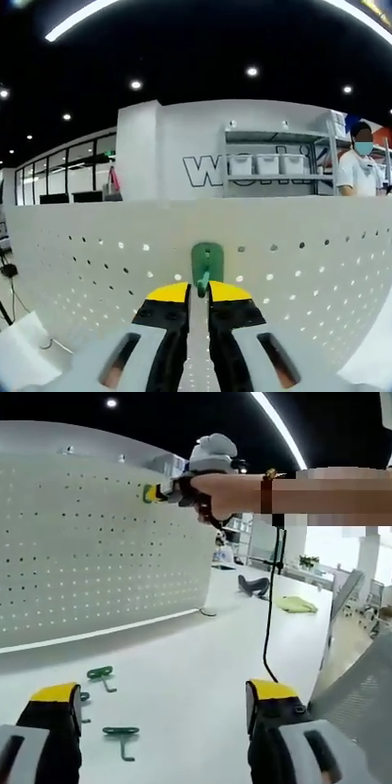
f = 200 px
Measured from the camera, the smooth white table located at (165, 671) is 331 millimeters away.
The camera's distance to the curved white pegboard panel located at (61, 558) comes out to 296 millimeters.
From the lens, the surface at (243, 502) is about 240 millimeters away.
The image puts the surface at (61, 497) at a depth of 262 millimeters.
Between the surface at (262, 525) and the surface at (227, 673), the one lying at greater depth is the surface at (262, 525).
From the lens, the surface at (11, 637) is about 245 millimeters away.
